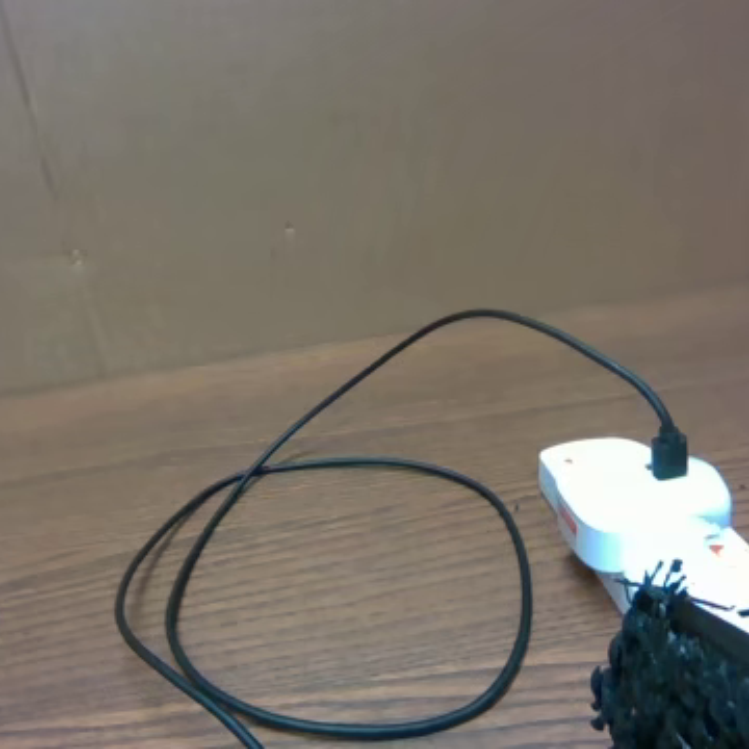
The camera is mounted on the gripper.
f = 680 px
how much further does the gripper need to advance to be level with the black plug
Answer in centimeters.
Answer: I'd say 18.9 cm.
